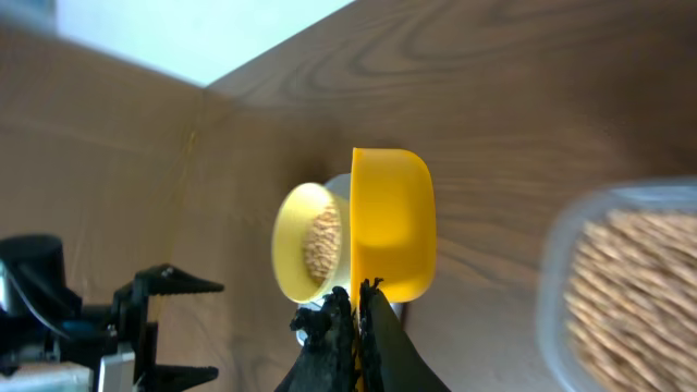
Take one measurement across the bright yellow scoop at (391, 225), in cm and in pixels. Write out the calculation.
Actual span: about 2.9 cm
Edges: (351, 226), (435, 225)
Span in the image = sqrt((435 - 351)^2 + (226 - 225)^2) = 84 px
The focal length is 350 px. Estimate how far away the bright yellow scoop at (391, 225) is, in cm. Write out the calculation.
Depth = focal length * actual span / span in the image = 350 * 2.9 / 84 = 12.1 cm
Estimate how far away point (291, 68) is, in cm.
62.6
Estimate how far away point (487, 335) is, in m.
0.281
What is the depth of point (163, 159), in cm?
97.8
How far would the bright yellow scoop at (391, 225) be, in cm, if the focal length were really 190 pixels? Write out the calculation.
Depth = focal length * actual span / span in the image = 190 * 2.9 / 84 = 6.6 cm
